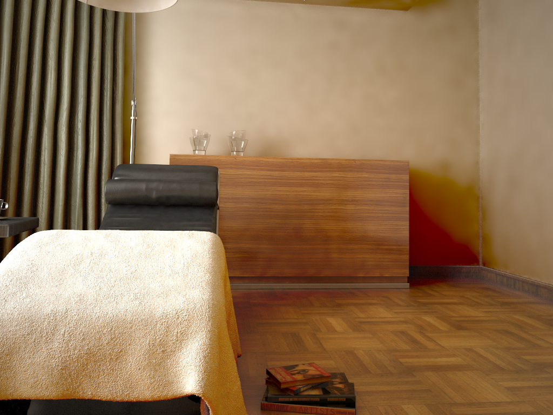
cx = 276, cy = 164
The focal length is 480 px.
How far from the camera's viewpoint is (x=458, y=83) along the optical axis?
3944 millimetres

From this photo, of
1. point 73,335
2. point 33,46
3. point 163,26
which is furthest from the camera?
point 163,26

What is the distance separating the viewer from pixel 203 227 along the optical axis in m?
2.36

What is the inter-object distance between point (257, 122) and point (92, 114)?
1.21 meters

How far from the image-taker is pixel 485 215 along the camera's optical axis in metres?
3.82

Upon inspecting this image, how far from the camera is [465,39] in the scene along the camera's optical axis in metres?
3.97

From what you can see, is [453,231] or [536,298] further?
[453,231]

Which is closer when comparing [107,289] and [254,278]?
[107,289]

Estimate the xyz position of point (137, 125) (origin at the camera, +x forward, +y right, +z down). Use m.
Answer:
(3.61, -1.05, -0.29)

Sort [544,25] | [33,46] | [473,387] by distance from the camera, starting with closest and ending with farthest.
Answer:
[473,387] → [33,46] → [544,25]

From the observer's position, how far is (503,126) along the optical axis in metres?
3.62

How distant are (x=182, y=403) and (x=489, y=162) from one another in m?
3.15

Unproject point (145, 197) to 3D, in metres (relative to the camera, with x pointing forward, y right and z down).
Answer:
(2.42, -0.67, 0.17)

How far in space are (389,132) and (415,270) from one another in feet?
3.67

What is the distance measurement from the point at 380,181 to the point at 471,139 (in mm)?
1095

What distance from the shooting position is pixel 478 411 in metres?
1.44

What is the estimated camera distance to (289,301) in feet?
9.43

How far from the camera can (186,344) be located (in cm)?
110

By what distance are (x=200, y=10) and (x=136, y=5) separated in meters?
1.75

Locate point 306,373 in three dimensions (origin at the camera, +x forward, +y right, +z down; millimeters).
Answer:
(1510, 95, 660)

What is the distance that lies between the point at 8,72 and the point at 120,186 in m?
1.10

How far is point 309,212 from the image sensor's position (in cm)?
328

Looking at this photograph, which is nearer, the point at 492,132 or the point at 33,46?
the point at 33,46
